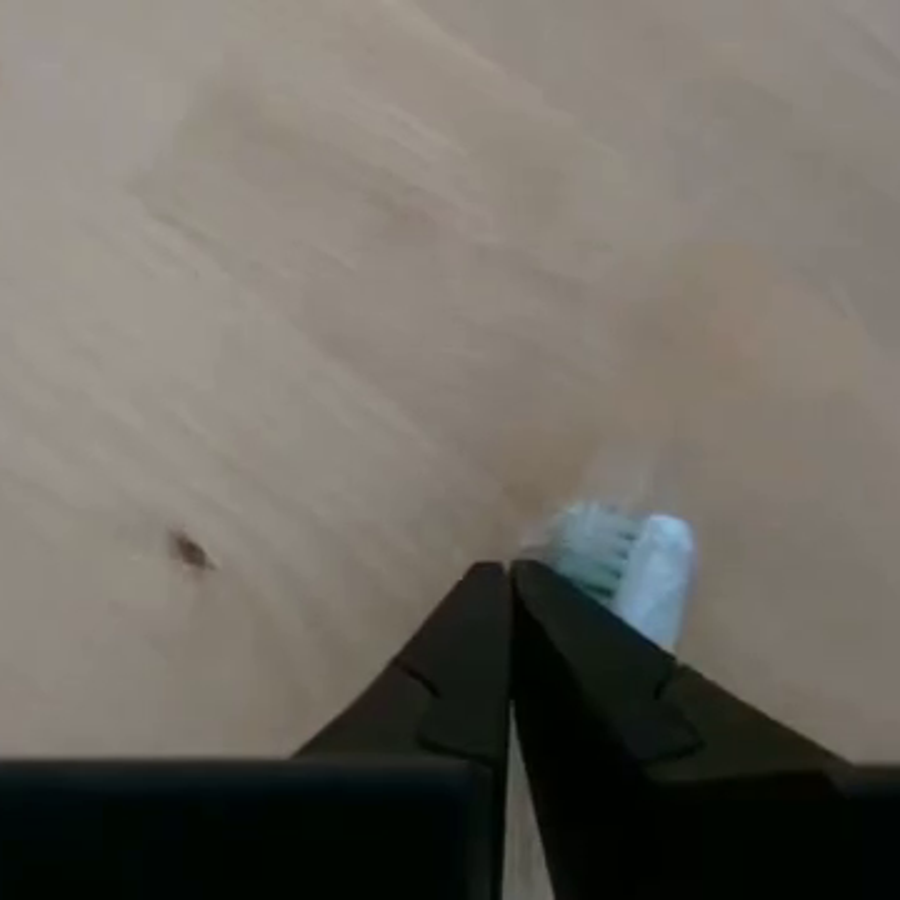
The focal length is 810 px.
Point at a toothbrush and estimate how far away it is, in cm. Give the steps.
Location: (626, 553)
Edge pixels: (567, 508), (686, 595)
Apparent span = √((686 − 567)² + (595 − 508)²) = 147 px
Physical span ≈ 1.7 cm
Depth = focal length × physical span ÷ apparent span = 810 × 1.7 ÷ 147 = 9.4 cm
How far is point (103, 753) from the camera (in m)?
0.101
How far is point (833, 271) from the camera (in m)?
0.097
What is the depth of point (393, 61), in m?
0.102
